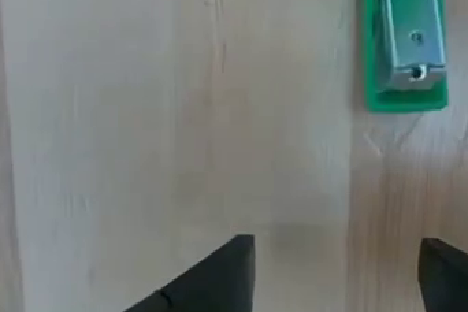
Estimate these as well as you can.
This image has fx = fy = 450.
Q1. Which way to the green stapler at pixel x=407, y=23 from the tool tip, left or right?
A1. right

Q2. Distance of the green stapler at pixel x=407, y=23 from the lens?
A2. 8.9 cm

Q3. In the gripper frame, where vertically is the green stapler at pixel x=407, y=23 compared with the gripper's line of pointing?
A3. up by 5.3 cm

